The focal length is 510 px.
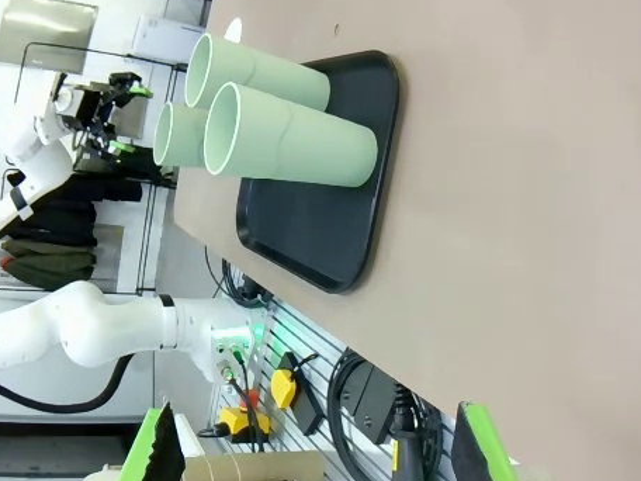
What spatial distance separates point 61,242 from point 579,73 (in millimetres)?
4051

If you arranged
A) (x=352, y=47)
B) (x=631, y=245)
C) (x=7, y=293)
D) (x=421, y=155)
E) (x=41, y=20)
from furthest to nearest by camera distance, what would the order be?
(x=7, y=293) → (x=41, y=20) → (x=352, y=47) → (x=421, y=155) → (x=631, y=245)

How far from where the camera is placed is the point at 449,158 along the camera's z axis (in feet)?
1.424

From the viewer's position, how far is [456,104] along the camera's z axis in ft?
1.415

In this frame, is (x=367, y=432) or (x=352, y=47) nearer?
(x=352, y=47)

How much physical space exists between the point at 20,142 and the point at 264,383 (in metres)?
0.652

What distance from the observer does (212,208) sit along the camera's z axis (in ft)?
2.988

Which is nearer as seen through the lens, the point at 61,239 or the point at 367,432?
the point at 367,432

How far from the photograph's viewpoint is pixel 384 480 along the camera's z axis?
668mm

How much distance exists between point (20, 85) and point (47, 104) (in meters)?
3.497

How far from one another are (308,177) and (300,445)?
562 mm

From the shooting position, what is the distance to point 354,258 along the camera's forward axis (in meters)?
0.536

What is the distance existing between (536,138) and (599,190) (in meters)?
0.069

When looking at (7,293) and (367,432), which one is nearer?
(367,432)

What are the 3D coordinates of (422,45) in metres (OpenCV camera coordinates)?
(0.101, -0.192, 0.473)

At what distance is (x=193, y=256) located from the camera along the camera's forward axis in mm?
3698

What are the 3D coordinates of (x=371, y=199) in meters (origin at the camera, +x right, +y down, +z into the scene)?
(0.051, -0.041, 0.507)

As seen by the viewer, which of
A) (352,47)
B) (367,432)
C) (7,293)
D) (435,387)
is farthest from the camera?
(7,293)

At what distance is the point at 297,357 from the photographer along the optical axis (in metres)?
0.886

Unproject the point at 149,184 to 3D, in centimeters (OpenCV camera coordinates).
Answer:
(-144.2, -48.4, 415.9)

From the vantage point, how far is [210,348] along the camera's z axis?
0.997 m

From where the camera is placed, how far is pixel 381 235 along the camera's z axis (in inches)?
19.85

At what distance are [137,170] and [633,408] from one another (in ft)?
13.424
